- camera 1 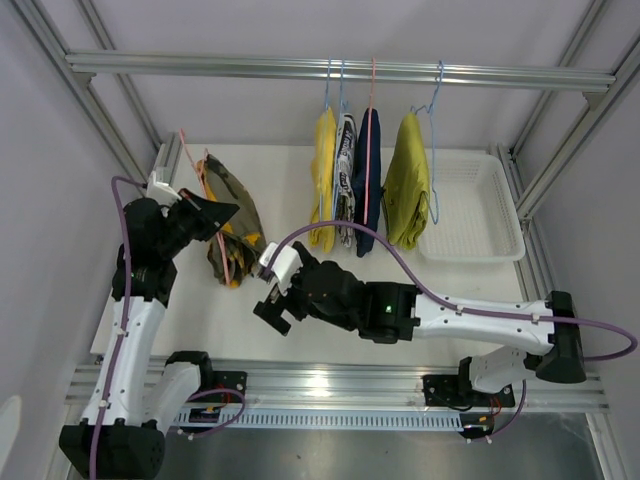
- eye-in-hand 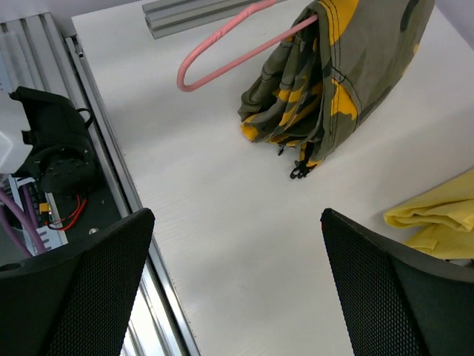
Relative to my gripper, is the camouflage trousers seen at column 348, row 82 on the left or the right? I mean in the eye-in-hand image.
right
